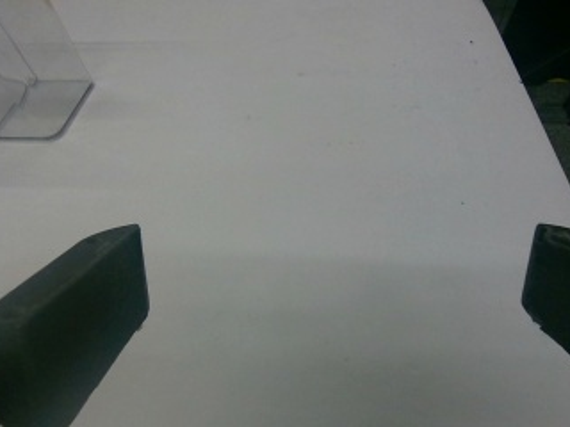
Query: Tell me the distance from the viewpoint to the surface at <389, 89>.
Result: Its depth is about 241 millimetres.
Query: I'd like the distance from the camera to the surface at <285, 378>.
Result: It's about 144 millimetres away.
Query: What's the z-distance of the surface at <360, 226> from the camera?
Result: 181 millimetres.
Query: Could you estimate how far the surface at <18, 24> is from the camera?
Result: It's 232 millimetres away.
